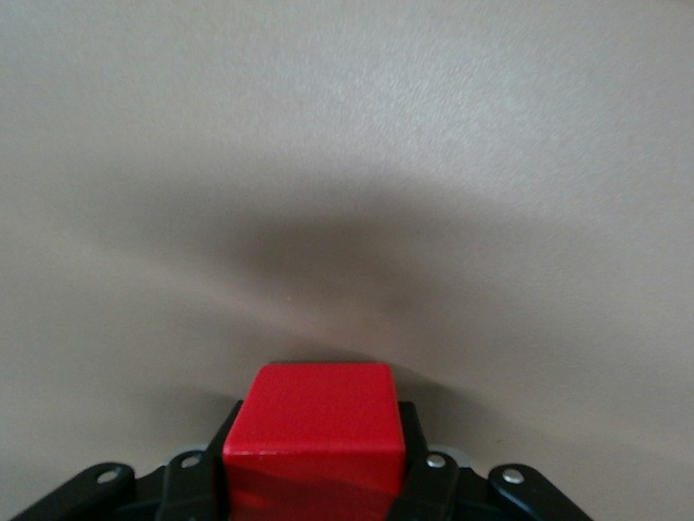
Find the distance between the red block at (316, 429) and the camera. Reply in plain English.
The estimated depth of the red block at (316, 429) from the camera is 119mm.
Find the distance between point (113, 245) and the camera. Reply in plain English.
The estimated depth of point (113, 245) from the camera is 148mm.
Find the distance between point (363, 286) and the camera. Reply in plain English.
The estimated depth of point (363, 286) from the camera is 145mm.
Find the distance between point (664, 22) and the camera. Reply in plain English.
The estimated depth of point (664, 22) from the camera is 120mm.
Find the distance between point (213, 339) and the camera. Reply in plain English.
The estimated depth of point (213, 339) from the camera is 154mm.
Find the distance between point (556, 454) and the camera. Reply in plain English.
The estimated depth of point (556, 454) from the camera is 156mm.
